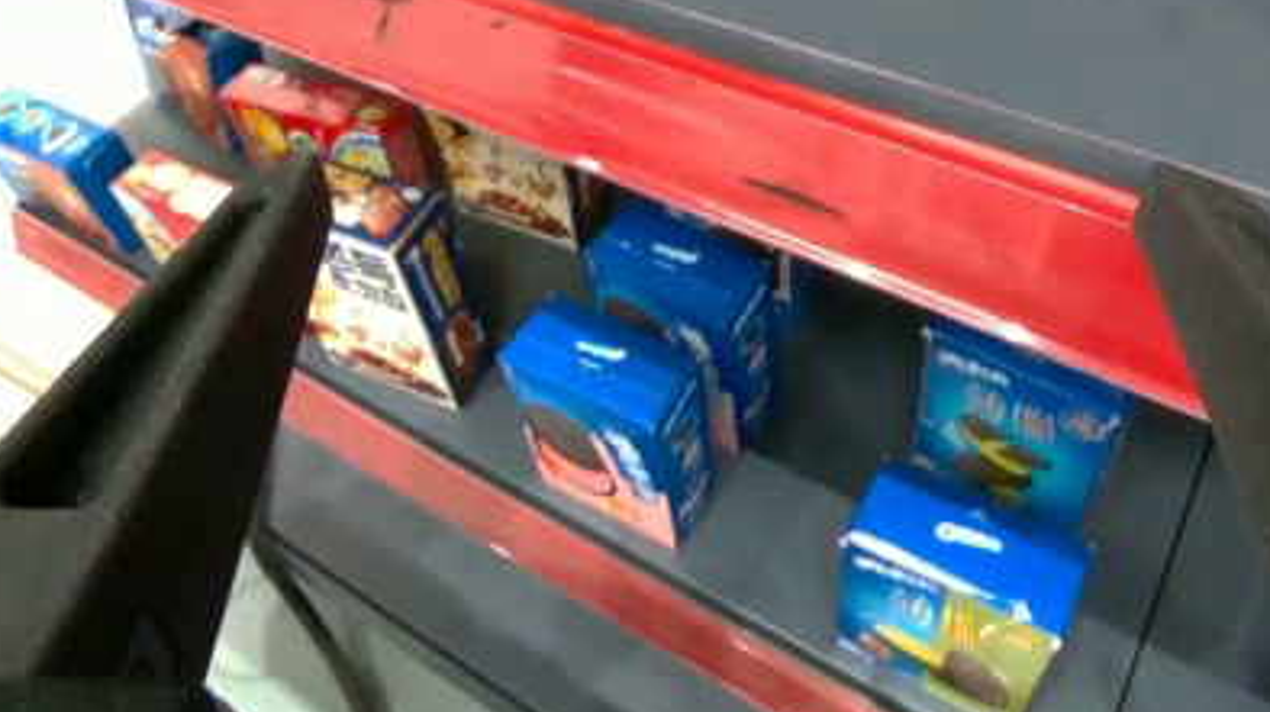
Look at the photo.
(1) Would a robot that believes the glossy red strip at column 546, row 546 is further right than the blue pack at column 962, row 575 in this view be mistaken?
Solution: Yes.
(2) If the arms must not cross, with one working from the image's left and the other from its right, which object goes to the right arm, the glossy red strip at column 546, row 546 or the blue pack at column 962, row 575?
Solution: The blue pack.
